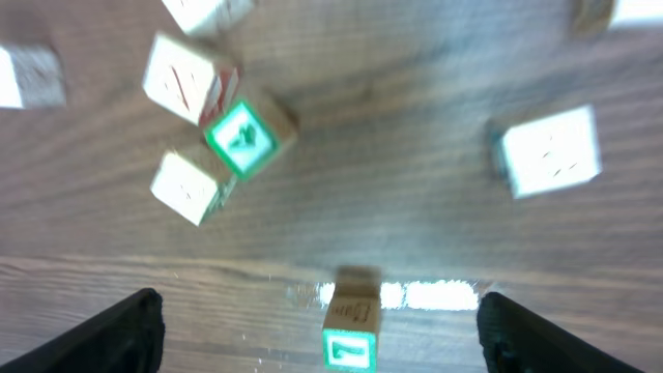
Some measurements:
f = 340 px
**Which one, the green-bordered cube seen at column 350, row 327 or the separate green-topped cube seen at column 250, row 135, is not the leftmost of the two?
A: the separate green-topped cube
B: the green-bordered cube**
B

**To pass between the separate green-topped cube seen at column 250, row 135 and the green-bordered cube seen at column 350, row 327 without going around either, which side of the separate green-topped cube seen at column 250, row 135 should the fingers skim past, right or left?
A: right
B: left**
A

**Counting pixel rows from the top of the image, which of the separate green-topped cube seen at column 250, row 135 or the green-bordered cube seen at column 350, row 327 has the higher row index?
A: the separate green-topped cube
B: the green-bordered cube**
B

